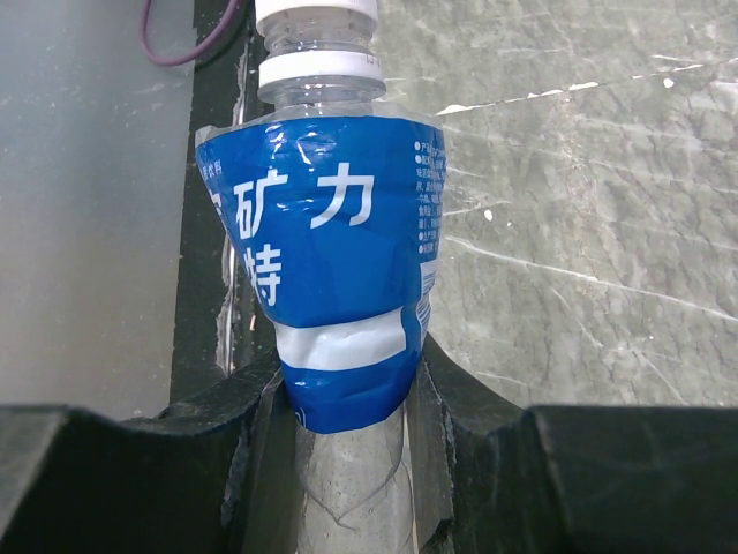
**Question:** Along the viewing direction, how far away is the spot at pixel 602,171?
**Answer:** 29 centimeters

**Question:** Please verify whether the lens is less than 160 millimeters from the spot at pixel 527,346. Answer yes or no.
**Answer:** no

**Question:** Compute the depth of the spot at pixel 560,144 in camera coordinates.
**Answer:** 30 centimeters

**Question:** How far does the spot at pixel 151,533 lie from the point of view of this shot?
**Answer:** 5 centimeters

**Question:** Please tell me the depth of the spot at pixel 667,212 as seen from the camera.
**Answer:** 28 centimeters

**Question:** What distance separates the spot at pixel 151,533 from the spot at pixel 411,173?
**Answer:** 8 centimeters

